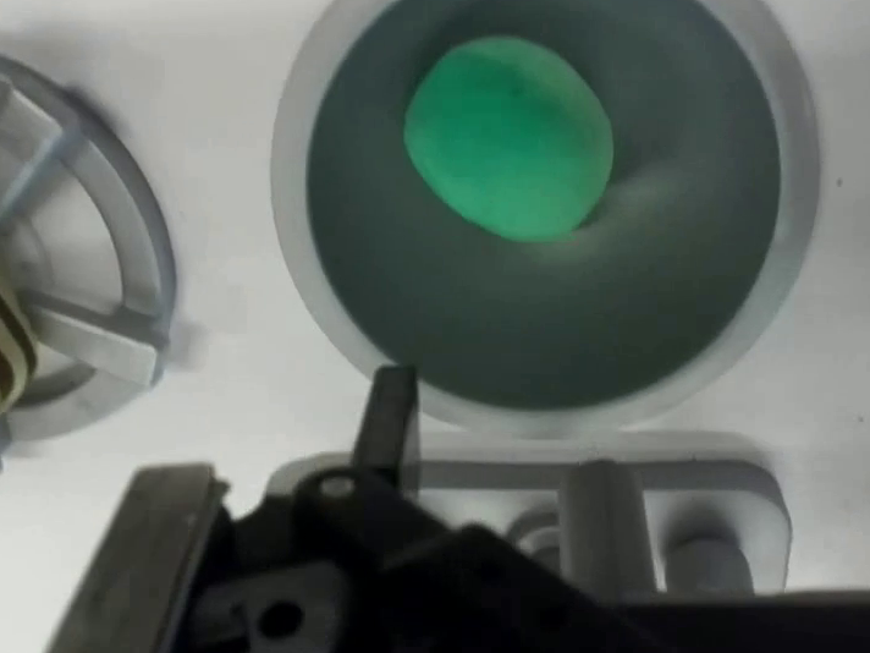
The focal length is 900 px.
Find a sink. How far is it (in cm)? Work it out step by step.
Pixel: (672, 318)
Edge pixels: (271, 168), (820, 168)
Span in the image = 820 - 271 = 549 px
Real span ≈ 16.3 cm
Depth = focal length · real span / span in the image = 900 · 16.3 / 549 = 26.7 cm
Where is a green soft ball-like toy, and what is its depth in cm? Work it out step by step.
Pixel: (512, 136)
Edge pixels: (431, 69), (594, 209)
Span in the image = √((594 - 431)² + (209 - 69)²) = 215 px
Real span ≈ 6.6 cm
Depth = focal length · real span / span in the image = 900 · 6.6 / 215 = 27.6 cm
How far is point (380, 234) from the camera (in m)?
0.291
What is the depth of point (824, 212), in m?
0.271
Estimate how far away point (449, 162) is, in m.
0.276
